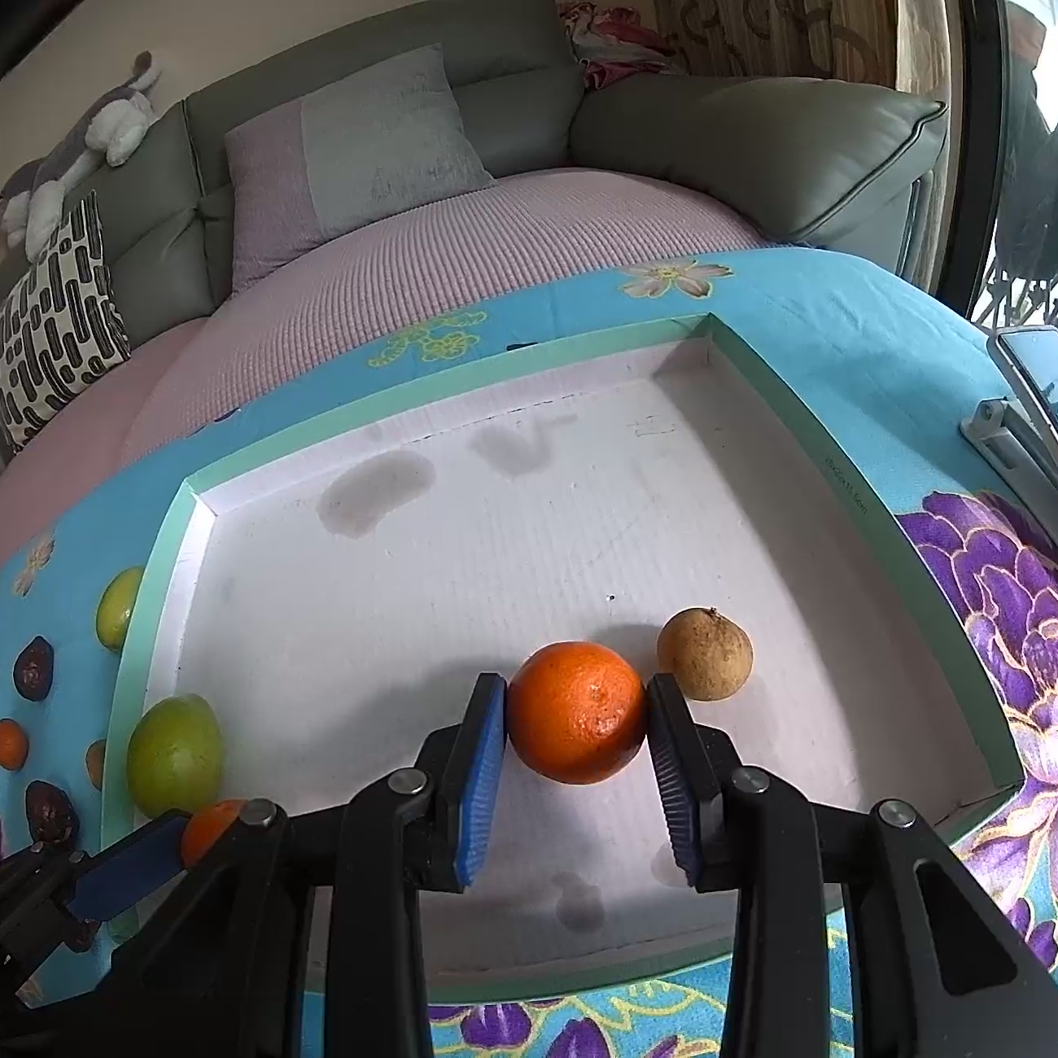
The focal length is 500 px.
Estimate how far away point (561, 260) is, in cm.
35.5
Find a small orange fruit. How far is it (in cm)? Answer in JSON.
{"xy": [575, 703], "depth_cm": 10.6}
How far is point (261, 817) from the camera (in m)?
0.064
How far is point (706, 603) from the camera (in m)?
0.158
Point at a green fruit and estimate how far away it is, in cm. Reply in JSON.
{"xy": [173, 754], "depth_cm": 11.7}
